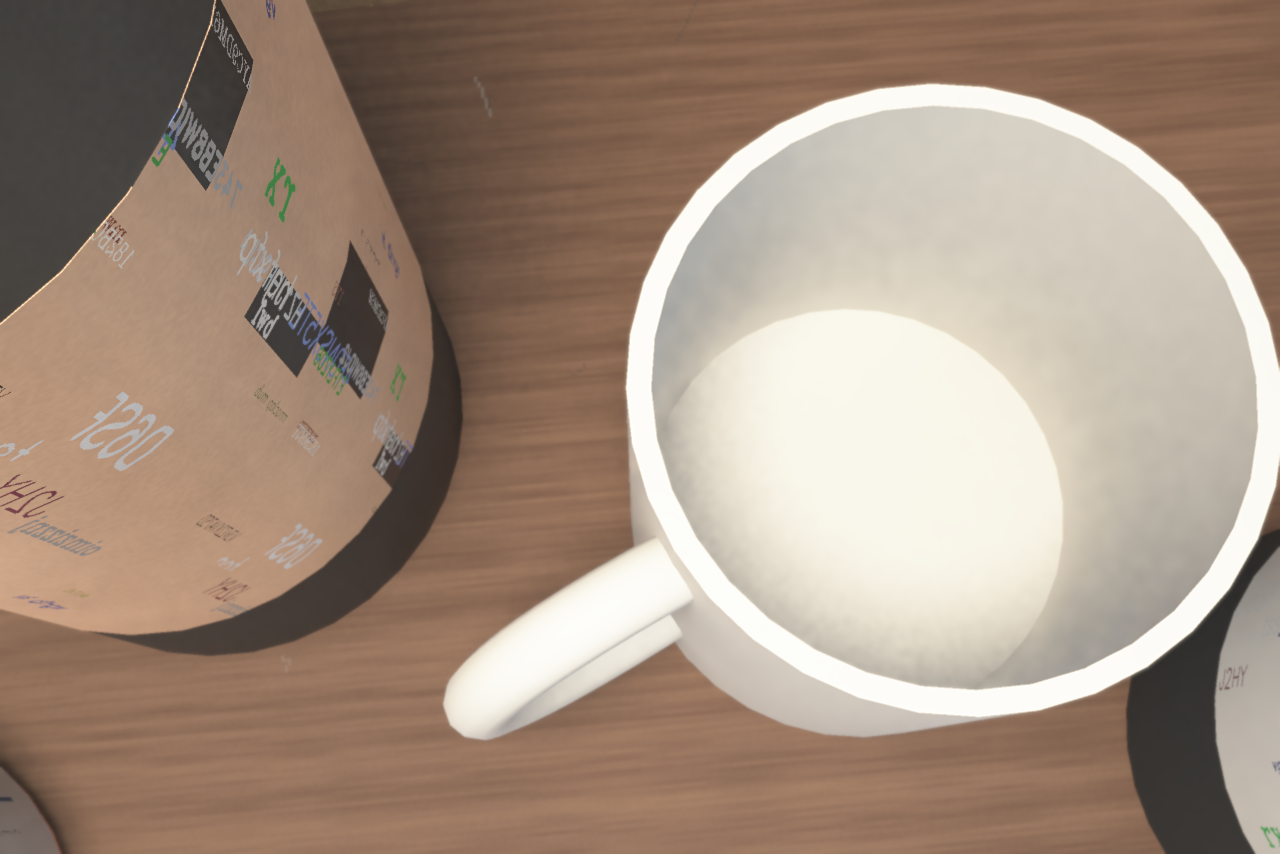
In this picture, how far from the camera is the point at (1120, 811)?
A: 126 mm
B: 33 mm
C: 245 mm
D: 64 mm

C: 245 mm

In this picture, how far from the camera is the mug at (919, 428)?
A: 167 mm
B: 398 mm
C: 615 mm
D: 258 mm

D: 258 mm

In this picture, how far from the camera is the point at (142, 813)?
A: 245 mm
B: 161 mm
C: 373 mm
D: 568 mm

A: 245 mm

